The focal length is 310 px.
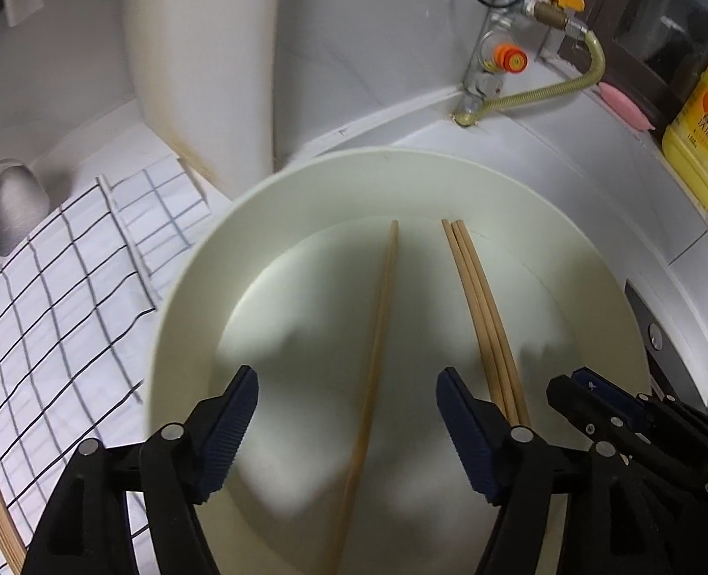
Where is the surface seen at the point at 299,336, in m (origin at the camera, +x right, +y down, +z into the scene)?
(-0.031, 0.028, 0.177)

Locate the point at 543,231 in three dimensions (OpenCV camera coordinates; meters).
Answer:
(0.144, -0.043, 0.204)

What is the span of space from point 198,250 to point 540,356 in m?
0.226

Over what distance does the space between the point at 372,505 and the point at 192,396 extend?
109 mm

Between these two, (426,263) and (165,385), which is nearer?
(165,385)

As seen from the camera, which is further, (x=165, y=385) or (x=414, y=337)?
(x=414, y=337)

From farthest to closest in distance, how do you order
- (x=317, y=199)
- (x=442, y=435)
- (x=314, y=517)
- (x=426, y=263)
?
(x=426, y=263), (x=317, y=199), (x=442, y=435), (x=314, y=517)

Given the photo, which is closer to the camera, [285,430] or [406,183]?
[285,430]

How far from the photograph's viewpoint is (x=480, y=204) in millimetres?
215

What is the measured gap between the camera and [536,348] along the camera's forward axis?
0.641 ft

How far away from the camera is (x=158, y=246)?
21.6 cm

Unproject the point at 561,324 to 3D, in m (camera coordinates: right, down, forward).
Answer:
(0.166, 0.029, 0.208)

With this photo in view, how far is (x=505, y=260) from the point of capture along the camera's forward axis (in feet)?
0.745

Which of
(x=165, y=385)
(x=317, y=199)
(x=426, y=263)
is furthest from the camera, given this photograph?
(x=426, y=263)

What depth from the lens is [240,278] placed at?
172mm

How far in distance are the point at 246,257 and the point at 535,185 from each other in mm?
356

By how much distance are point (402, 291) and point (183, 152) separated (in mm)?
245

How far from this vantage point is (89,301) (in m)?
0.182

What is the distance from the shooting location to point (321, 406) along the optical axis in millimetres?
161

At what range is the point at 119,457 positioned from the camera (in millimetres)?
61

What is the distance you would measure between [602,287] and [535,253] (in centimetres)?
6.3

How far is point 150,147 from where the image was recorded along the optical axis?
0.277 meters

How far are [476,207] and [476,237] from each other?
0.082 ft
